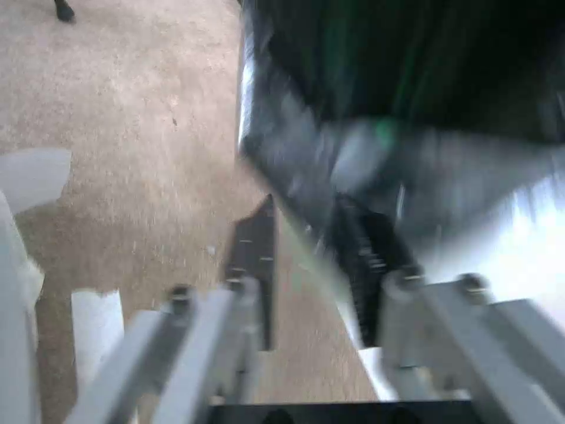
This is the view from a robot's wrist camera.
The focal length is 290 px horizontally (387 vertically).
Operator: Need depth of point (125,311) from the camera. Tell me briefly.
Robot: Roughly 14.8 inches.
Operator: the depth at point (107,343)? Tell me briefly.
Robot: Roughly 13.8 inches.
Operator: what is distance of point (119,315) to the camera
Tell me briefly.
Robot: Close to 14.6 inches.
